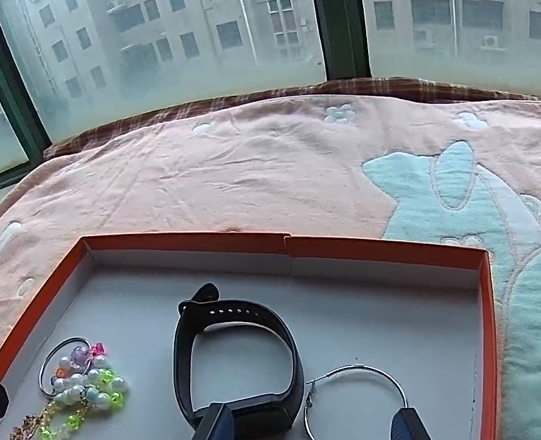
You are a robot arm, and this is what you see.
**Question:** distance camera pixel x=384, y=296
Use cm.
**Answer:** around 20.7 centimetres

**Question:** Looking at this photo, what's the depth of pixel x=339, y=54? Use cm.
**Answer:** around 46.3 centimetres

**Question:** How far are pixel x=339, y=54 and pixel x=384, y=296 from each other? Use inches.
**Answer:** around 14.4 inches

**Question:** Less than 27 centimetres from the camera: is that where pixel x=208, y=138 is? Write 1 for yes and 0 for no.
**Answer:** 0

